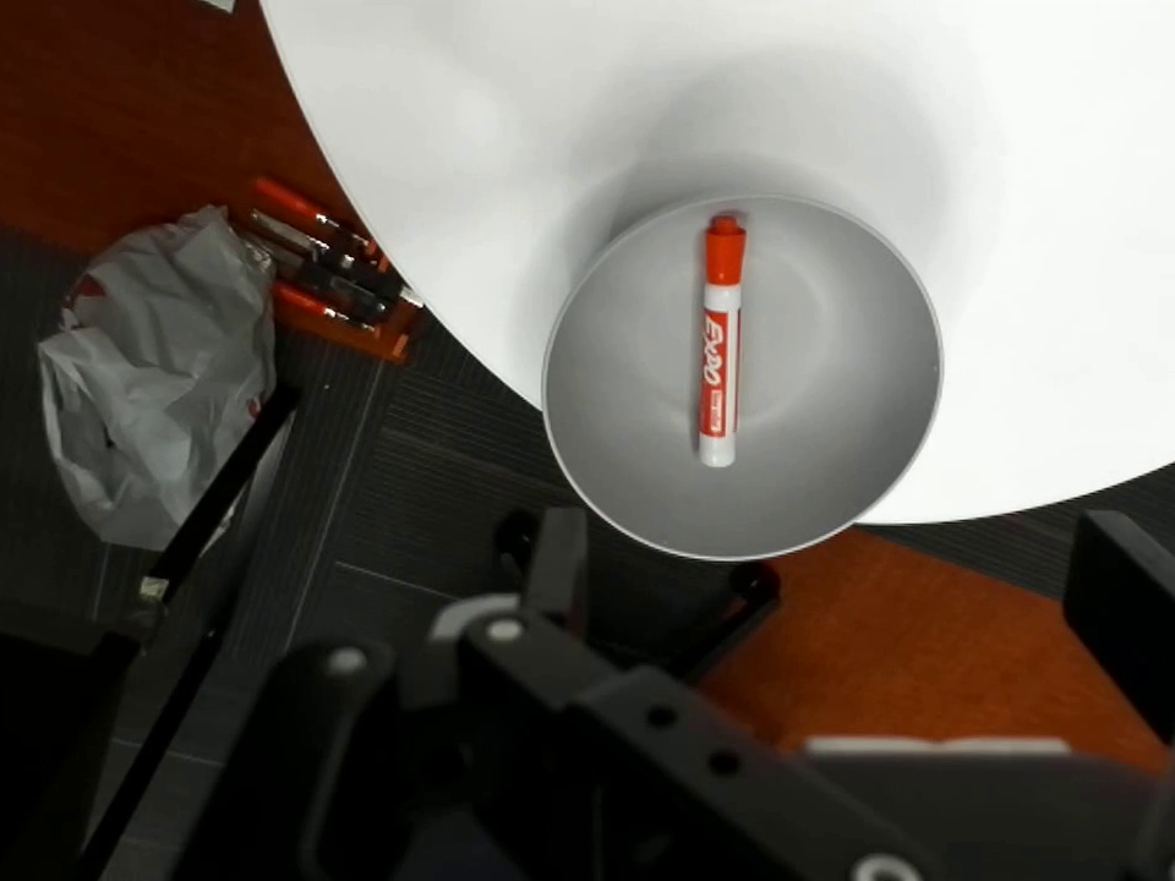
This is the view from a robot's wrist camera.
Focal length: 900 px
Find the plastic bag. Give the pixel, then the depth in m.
[160, 381], 0.93 m
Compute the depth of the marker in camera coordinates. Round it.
Approx. 0.41 m.
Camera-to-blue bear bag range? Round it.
No blue bear bag in this image.
